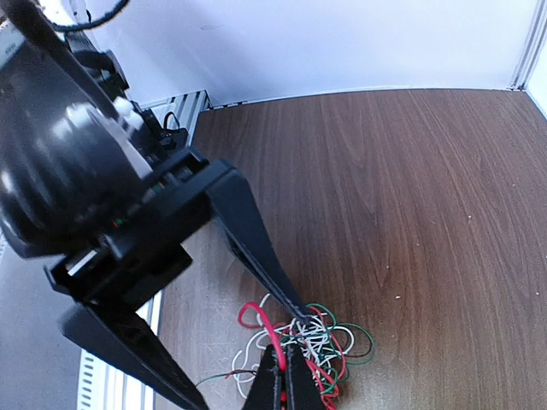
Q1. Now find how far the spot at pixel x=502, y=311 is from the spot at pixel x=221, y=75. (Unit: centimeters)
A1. about 60.5 cm

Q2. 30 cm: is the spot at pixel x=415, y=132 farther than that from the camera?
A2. yes

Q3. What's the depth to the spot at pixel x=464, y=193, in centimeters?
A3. about 34.8 cm

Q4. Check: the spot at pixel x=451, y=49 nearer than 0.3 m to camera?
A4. no

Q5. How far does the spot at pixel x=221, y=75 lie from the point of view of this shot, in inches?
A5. about 20.9 in

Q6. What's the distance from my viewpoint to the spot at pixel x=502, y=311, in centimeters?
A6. about 25.7 cm

